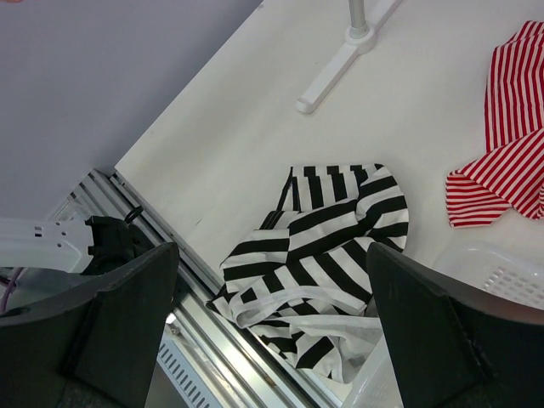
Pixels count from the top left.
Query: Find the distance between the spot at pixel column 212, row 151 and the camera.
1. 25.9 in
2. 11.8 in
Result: 1.
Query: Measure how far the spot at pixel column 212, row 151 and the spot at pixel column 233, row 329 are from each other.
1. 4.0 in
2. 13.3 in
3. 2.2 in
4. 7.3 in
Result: 2.
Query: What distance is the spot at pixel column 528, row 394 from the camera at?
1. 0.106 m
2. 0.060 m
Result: 2.
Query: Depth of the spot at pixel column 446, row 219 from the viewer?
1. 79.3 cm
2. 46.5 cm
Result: 2.
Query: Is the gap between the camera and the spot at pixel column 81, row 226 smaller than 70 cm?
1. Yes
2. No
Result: 1.
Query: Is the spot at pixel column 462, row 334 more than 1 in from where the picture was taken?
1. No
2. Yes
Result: 2.
